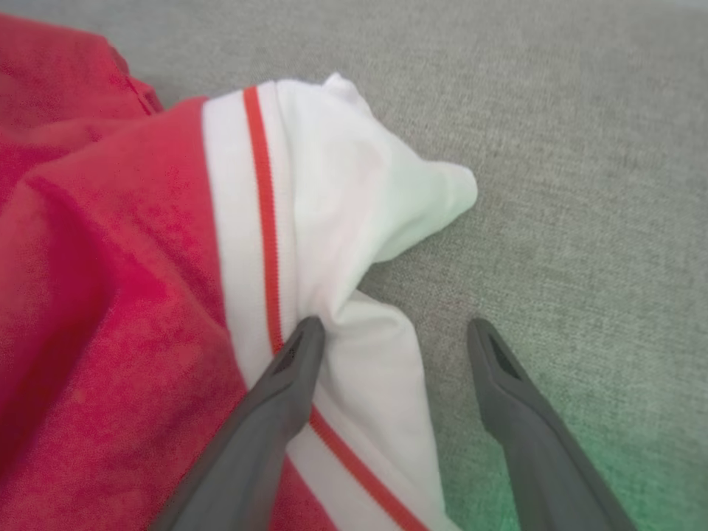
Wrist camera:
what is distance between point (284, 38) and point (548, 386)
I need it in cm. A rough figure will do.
17
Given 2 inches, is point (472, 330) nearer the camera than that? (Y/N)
N
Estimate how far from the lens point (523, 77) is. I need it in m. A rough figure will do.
0.13
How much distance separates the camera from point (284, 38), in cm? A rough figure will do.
16
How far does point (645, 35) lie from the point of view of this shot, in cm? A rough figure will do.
13
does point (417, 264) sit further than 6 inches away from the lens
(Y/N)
N
